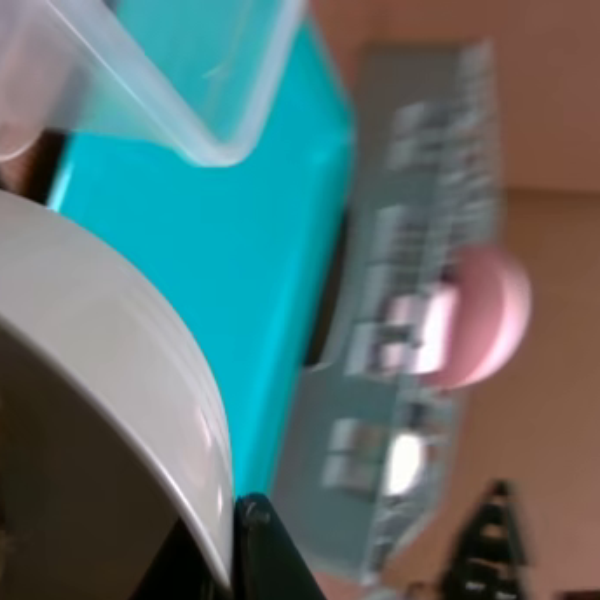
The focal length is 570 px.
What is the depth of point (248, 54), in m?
0.160
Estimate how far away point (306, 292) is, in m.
0.485
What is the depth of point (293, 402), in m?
0.507
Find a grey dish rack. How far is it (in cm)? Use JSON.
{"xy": [424, 206], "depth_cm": 48.9}
